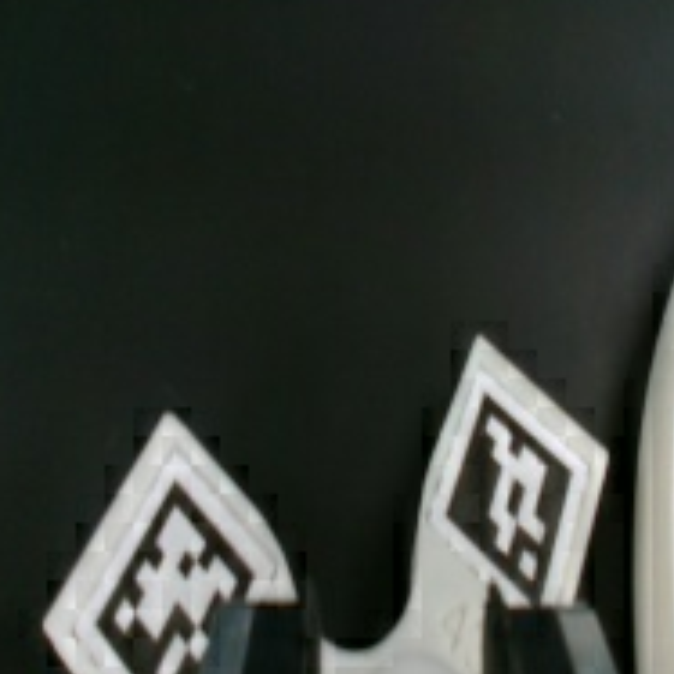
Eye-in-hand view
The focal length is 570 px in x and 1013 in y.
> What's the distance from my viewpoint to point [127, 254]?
15.2 cm
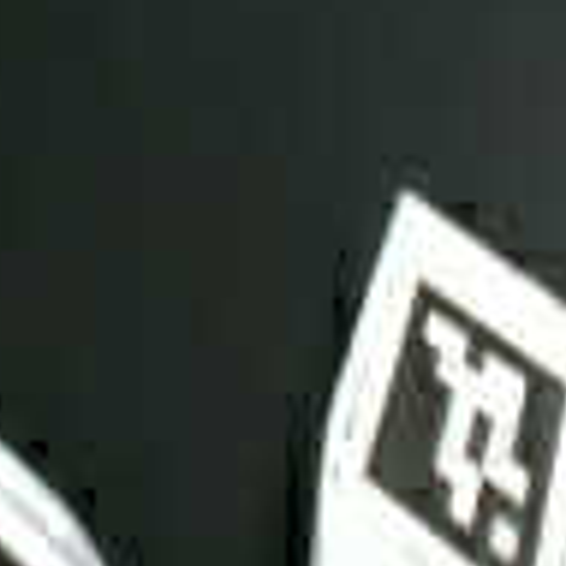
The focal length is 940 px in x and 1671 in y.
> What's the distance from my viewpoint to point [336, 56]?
15.7 cm
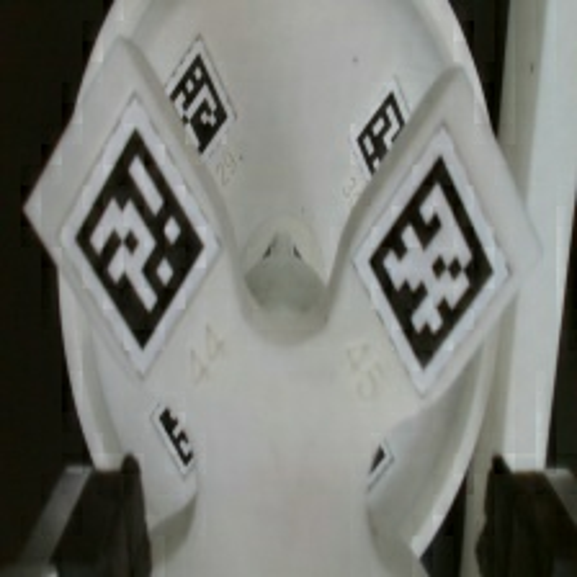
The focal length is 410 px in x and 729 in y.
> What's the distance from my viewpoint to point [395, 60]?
18.4 cm
